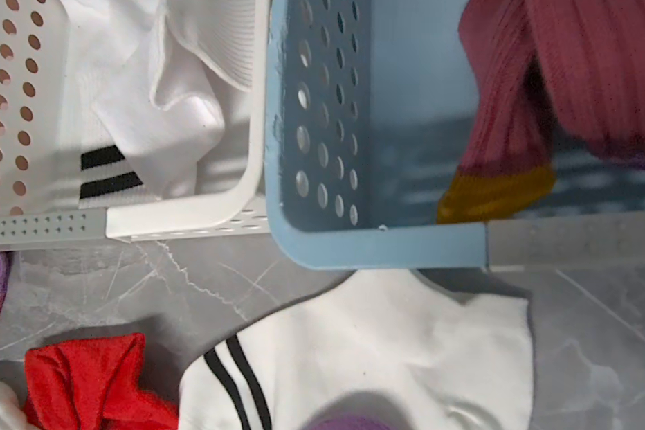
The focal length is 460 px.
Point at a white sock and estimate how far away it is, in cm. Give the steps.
Position in the image: (403, 354)
Opposite edges: (179, 423), (532, 345)
Size in pixels = √((532 − 179)² + (423 − 345)²) = 362 px
Physical size ≈ 16.8 cm
Depth = focal length × physical size ÷ size in pixels = 460 × 16.8 ÷ 362 = 21.3 cm
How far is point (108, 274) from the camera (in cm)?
28.1
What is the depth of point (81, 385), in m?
0.258
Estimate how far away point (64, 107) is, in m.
0.307
